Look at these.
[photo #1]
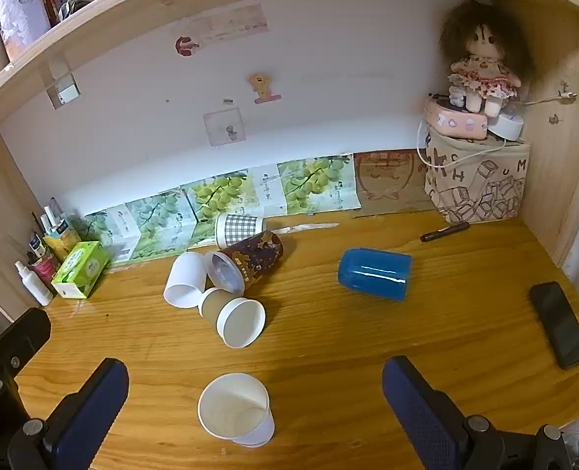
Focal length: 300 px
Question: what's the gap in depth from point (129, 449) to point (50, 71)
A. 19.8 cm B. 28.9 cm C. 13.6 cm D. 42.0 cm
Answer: C

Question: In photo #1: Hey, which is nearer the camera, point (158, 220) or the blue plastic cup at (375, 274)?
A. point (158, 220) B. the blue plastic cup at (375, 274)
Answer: B

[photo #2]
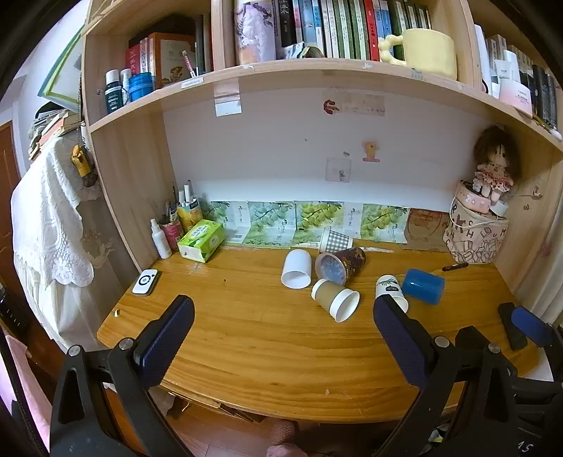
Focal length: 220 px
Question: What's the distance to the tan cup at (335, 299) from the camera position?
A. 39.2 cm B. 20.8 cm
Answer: A

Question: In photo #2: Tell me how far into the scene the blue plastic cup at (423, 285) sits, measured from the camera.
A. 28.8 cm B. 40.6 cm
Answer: B

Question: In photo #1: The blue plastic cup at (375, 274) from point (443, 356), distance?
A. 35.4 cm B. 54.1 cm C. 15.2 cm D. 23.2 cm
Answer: C

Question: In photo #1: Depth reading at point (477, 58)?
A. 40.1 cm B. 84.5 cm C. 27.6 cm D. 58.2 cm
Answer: A

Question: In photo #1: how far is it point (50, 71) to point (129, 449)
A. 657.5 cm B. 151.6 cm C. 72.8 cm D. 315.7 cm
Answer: C

